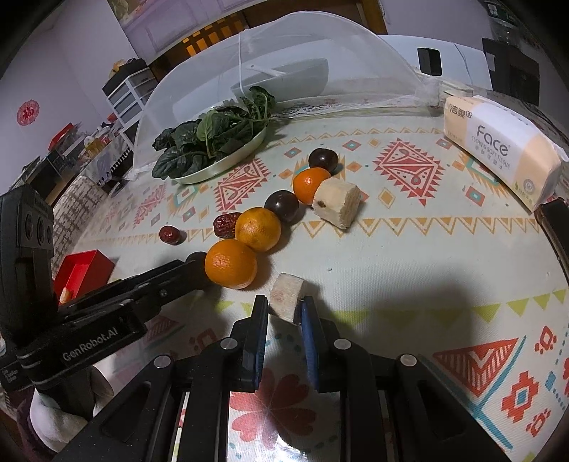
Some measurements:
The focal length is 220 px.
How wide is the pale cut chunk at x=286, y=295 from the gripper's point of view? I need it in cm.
1.7cm
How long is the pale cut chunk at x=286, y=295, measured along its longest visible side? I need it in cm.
2.5cm
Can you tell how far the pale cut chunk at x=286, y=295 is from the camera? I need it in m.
0.115m
